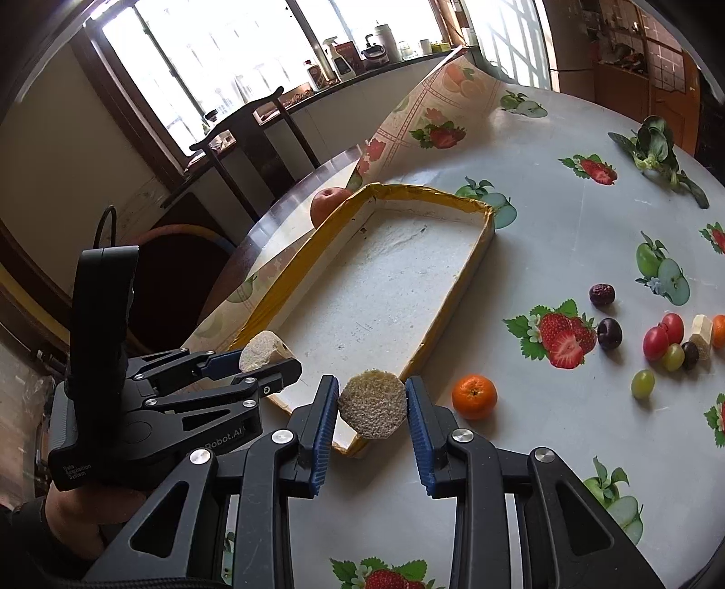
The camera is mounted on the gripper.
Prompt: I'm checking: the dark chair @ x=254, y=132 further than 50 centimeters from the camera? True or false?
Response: true

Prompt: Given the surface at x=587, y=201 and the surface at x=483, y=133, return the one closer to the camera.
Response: the surface at x=587, y=201

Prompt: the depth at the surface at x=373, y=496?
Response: ~19 centimeters

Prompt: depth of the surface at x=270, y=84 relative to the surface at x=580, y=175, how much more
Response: ~73 centimeters

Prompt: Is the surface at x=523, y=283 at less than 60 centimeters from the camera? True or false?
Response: true

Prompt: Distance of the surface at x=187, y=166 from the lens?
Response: ~93 centimeters

